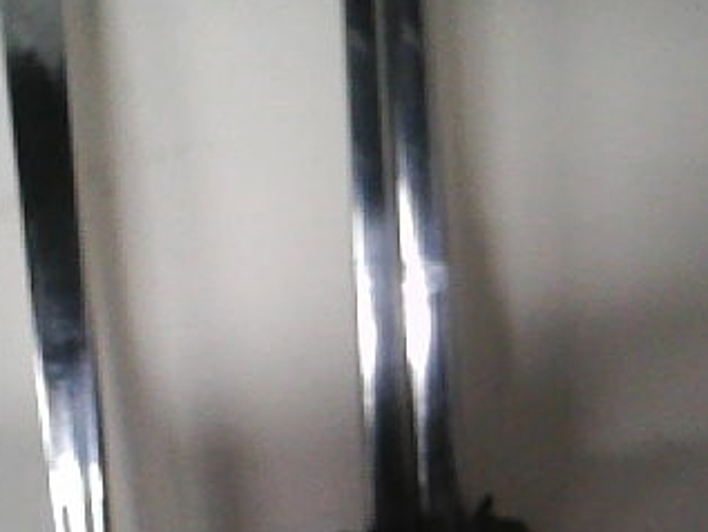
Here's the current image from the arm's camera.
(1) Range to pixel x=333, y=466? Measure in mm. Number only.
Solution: 130
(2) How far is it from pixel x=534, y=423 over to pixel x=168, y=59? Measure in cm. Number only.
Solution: 5.9
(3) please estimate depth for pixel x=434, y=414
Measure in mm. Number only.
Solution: 121
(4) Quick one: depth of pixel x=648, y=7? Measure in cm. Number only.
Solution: 11.8
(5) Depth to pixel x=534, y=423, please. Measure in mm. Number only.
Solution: 125
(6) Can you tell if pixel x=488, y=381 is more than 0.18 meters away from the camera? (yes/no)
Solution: no
